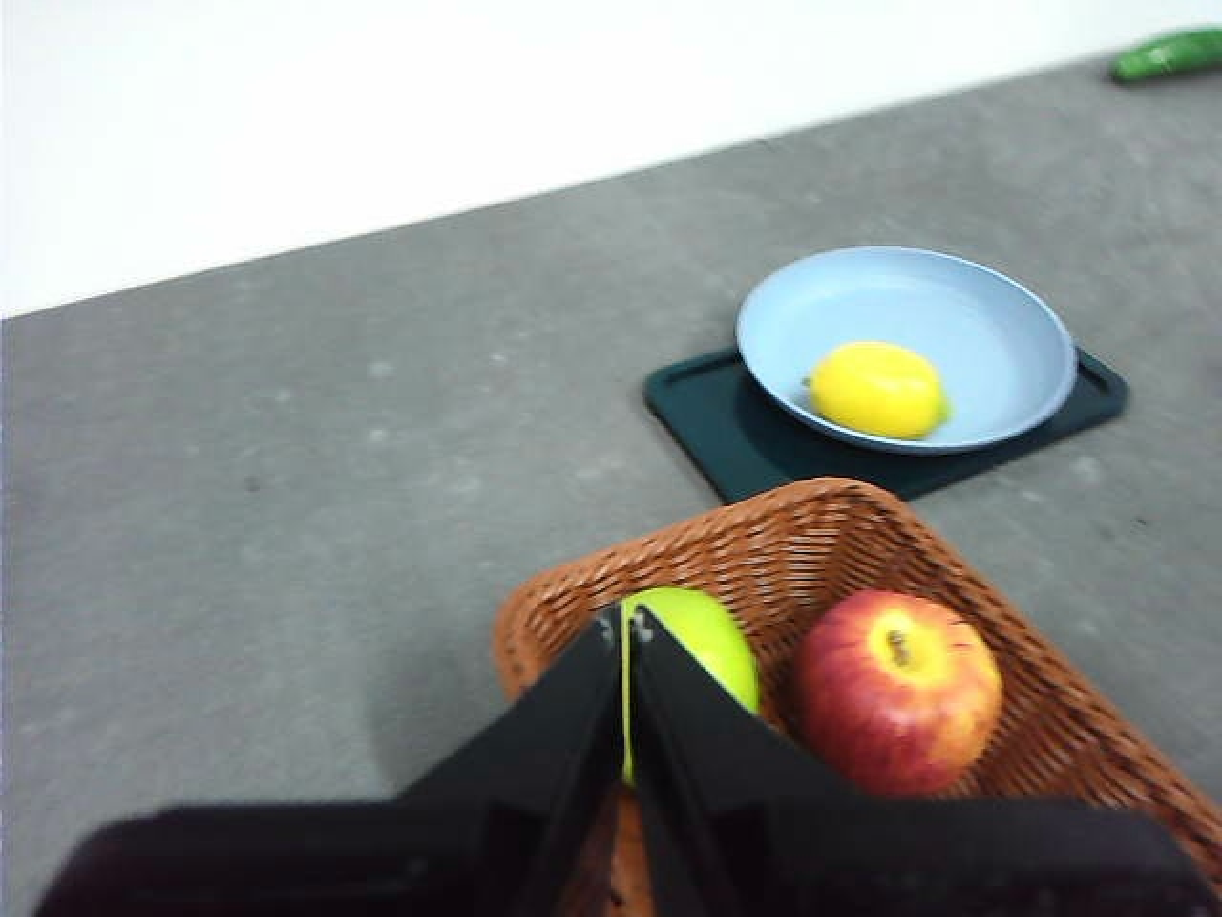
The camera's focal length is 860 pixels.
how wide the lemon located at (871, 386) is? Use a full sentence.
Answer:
The lemon located at (871, 386) measures 73 millimeters across.
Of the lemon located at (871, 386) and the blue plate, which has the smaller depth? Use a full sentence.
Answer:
Between the lemon located at (871, 386) and the blue plate, the one closer to the camera is the lemon.
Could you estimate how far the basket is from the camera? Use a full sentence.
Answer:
The range from the camera to the basket is 413 millimeters.
